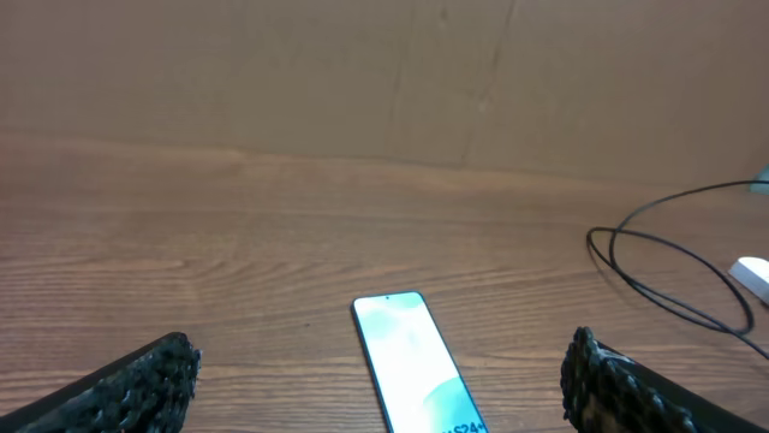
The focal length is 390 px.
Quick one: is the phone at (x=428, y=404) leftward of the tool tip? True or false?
False.
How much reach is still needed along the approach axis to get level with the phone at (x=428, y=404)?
The phone at (x=428, y=404) is 0.142m ahead.
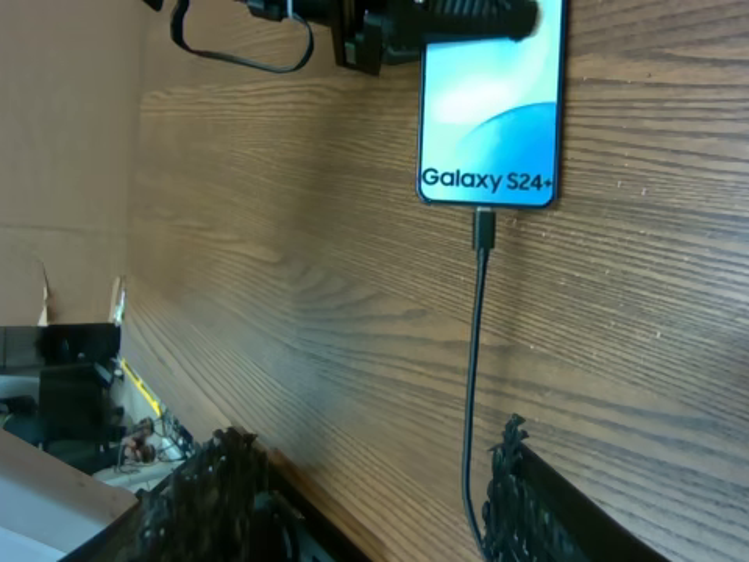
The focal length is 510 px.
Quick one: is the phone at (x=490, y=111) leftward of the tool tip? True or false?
False.
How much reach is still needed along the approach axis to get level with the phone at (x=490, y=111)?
The phone at (x=490, y=111) is 0.220m ahead.
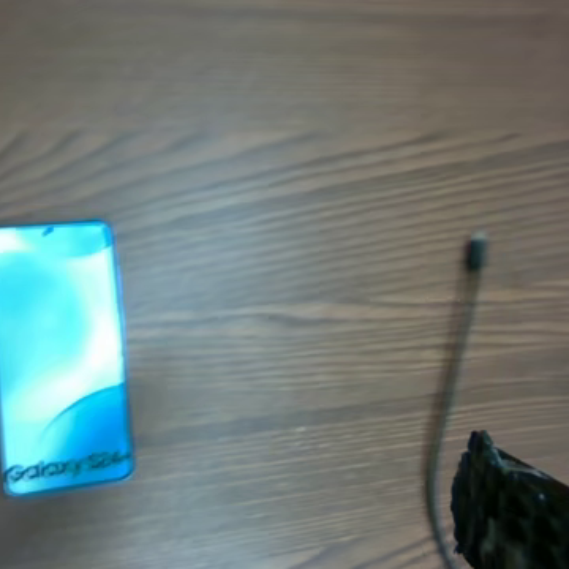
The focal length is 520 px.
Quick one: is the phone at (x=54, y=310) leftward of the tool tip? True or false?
True.
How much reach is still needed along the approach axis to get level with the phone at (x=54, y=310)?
The phone at (x=54, y=310) is 0.195m ahead.
